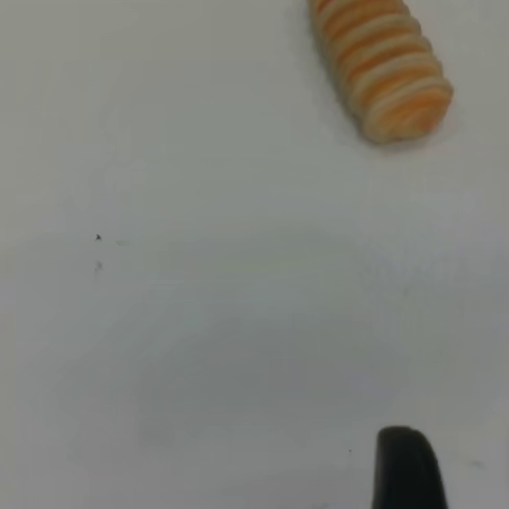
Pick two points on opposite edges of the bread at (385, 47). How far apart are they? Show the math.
True span ≈ 6.1 cm
Opposite edges: (334, 75), (420, 29)
Span in the image = √((420 - 334)² + (75 - 29)²) = 98 px
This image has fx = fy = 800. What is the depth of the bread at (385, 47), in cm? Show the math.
Distance = focal length × true span / span in the image = 800 × 6.1 / 98 = 49.8 cm
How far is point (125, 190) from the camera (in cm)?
51.9
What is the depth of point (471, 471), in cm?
42.6
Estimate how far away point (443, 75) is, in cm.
55.1
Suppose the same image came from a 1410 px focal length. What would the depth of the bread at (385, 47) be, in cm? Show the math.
Distance = focal length × true span / span in the image = 1410 × 6.1 / 98 = 87.8 cm
